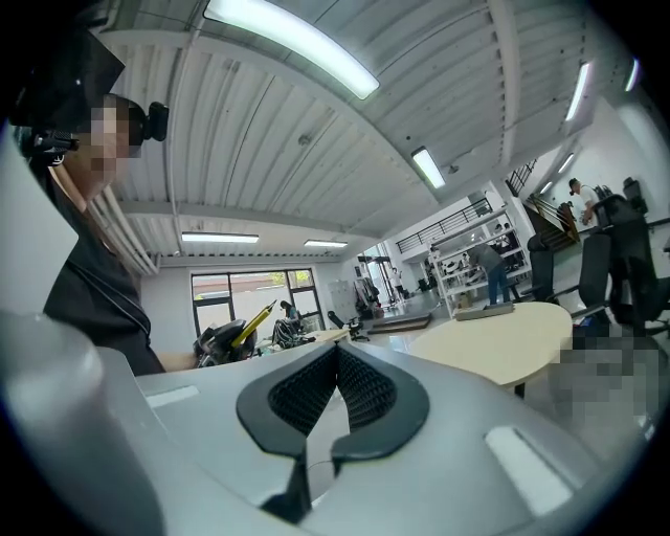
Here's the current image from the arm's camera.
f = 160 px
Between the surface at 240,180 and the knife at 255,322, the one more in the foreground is the knife at 255,322.
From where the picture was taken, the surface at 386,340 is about 346 cm away.
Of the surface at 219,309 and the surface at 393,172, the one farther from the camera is the surface at 219,309.
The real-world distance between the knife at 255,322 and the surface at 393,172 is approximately 283 cm.
